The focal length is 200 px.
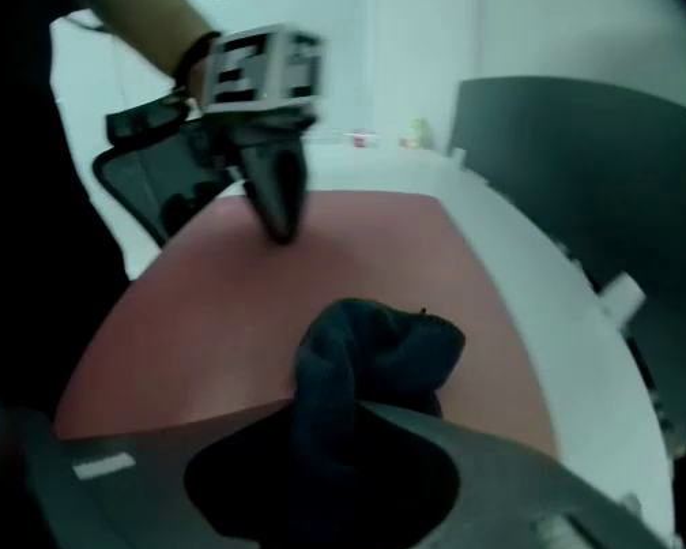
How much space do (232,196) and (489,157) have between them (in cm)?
55.6

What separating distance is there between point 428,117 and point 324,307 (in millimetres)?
935

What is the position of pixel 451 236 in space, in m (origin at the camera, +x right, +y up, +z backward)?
(0.131, 0.048, -0.235)

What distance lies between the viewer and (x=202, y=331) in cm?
13.4

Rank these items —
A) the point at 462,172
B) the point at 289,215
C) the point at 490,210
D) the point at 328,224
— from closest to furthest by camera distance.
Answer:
1. the point at 289,215
2. the point at 328,224
3. the point at 490,210
4. the point at 462,172

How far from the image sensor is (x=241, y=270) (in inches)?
7.39

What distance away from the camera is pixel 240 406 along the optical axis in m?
0.096

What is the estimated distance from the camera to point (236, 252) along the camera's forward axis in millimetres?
211

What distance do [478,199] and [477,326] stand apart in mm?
311

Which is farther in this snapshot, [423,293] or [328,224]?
[328,224]

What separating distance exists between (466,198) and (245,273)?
383mm

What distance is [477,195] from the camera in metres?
0.360

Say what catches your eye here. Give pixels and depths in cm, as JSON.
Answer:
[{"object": "dark bunched cloth", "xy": [377, 353], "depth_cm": 10.4}]

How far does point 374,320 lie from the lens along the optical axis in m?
0.113

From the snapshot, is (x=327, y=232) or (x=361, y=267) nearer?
(x=361, y=267)

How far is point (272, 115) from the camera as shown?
151 mm

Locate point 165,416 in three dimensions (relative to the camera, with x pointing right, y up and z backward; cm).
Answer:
(-11.1, -8.6, -8.4)

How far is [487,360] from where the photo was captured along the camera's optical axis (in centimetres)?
11.9
